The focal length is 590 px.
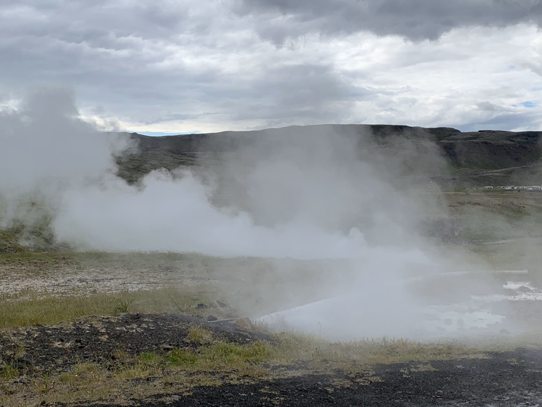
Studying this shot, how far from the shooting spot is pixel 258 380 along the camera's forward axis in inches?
438

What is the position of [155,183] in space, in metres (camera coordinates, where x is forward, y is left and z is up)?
(41.31, 8.31, 1.44)

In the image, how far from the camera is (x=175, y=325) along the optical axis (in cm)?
1579

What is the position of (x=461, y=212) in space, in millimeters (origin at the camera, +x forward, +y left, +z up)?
(58631, -18087, -793)

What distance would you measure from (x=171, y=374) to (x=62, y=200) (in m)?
32.2

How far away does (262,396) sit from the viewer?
1014 cm

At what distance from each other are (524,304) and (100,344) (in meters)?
15.4

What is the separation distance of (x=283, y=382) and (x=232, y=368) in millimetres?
1388

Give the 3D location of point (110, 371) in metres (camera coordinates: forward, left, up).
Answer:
(11.63, 3.26, -3.38)

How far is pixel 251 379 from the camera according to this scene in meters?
11.1

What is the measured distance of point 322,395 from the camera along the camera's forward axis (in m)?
10.3

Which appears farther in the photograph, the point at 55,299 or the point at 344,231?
the point at 344,231

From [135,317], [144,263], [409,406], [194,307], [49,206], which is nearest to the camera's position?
[409,406]

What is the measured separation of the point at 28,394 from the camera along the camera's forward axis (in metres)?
9.86

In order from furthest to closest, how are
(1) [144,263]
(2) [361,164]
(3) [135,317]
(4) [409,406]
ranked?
(2) [361,164], (1) [144,263], (3) [135,317], (4) [409,406]

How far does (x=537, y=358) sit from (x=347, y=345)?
4060 millimetres

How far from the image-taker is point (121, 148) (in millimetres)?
42035

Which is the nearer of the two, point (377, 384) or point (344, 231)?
point (377, 384)

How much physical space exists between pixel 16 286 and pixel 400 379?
714 inches

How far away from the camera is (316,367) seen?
12142 mm

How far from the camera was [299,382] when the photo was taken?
11.0 metres

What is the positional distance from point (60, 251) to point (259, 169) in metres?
16.4

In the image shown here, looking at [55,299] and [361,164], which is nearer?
[55,299]
